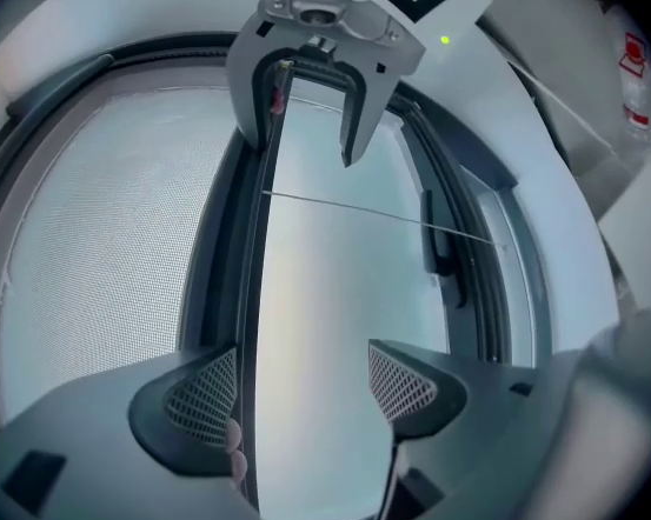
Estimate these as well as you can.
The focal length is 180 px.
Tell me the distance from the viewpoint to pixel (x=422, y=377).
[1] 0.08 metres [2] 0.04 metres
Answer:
2
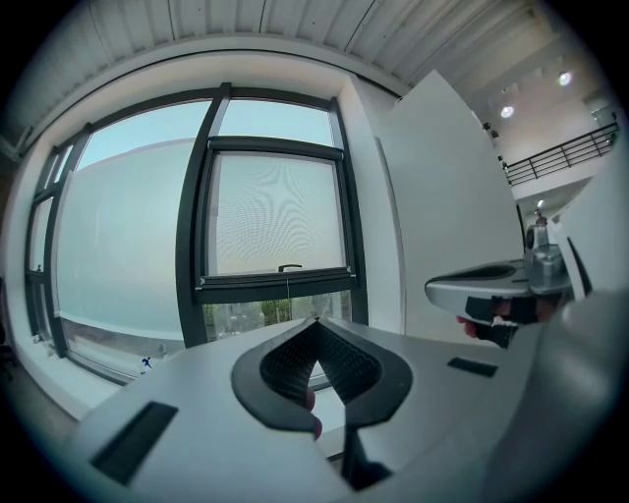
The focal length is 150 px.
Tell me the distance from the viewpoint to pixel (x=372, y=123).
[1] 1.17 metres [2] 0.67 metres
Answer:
2
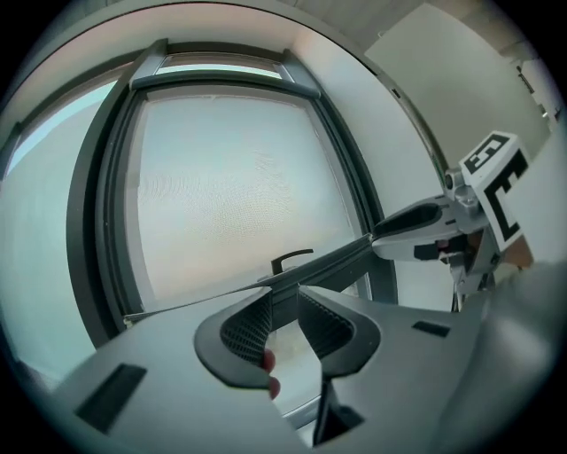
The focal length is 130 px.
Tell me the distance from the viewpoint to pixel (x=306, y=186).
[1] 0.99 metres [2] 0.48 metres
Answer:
2
